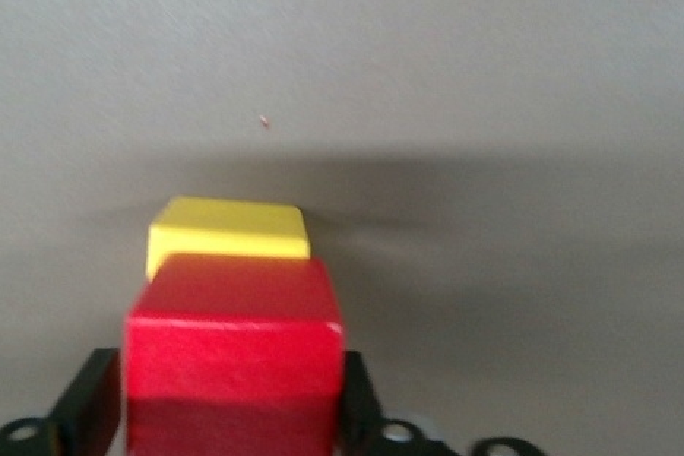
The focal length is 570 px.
Query: How far would the fingers have to move in a straight line to touch the yellow cube, in cm? Just the number.
Result: 4.3
Query: To point the jaws dead-on at the red block, how much should they move horizontally and vertically in the gripper's frame, in cm?
Result: 0.5 right, 1.8 up
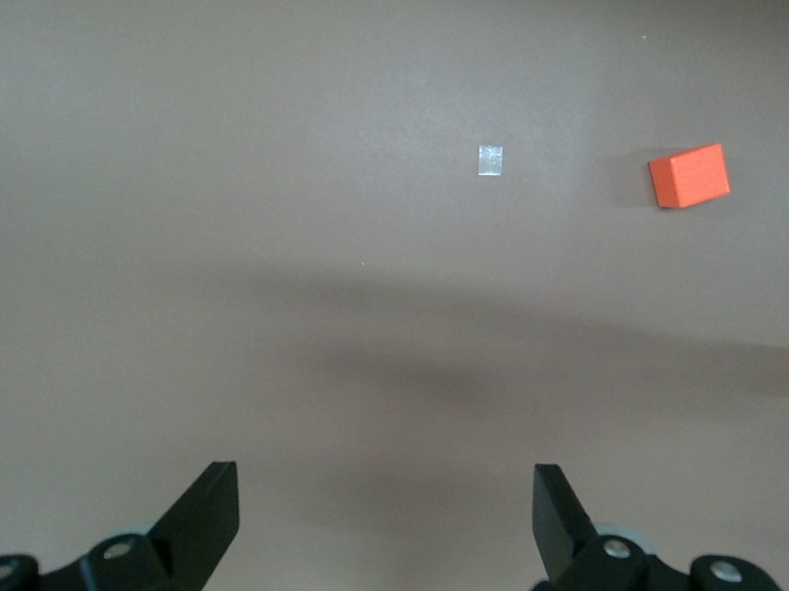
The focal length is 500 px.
Query: How far would the fingers have to move in a straight line to touch the orange cube, in cm? Just the number.
Result: 44.1
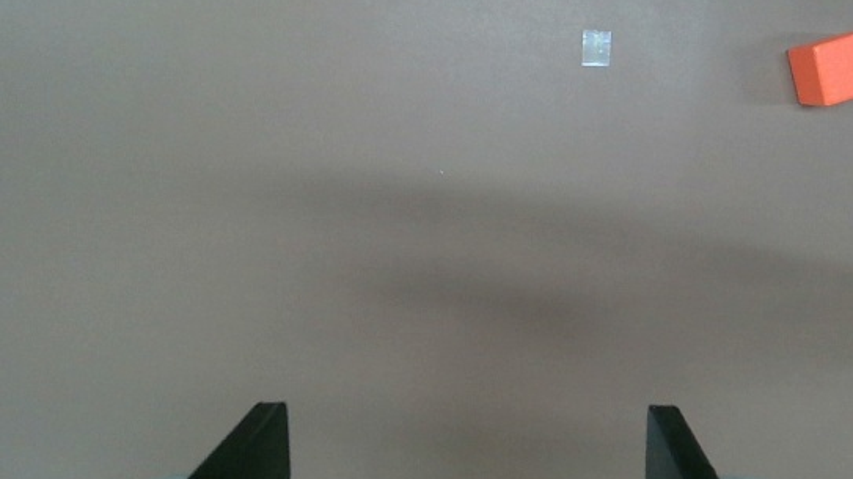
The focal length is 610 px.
Query: How far would the fingers have to move in a straight line to touch the orange cube, in cm? Just the number.
Result: 43.9
